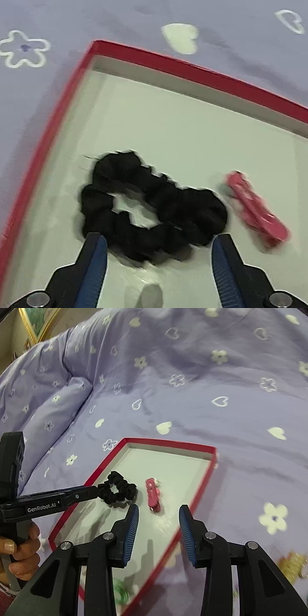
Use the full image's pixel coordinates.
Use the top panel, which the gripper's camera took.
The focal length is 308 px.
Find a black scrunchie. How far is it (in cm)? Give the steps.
Position in the image: (152, 210)
Edges: (128, 260), (169, 178)
Apparent size = sqrt((169 - 128)^2 + (260 - 178)^2) = 92 px
Real size ≈ 5.2 cm
Distance from the camera = focal length * real size / apparent size = 308 * 5.2 / 92 = 17.4 cm
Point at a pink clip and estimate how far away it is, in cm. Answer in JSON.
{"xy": [256, 210], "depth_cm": 19.2}
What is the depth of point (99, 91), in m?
0.218
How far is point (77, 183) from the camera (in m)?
0.180
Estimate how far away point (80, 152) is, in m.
0.190
